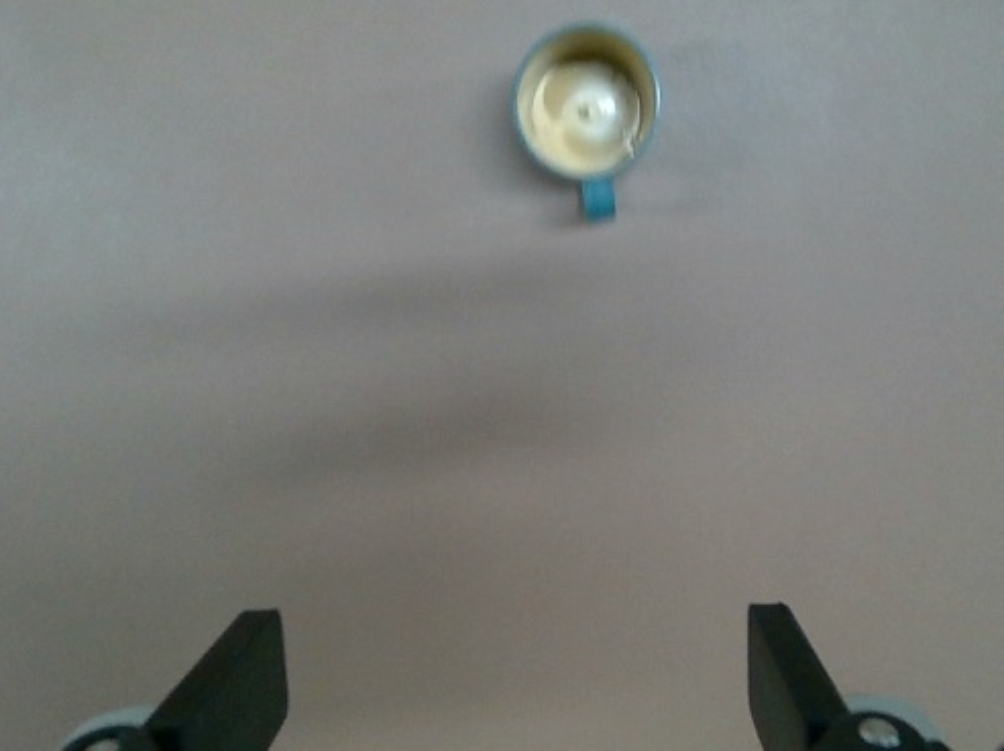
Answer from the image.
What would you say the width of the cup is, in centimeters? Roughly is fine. 9 cm
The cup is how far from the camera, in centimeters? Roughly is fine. 51 cm
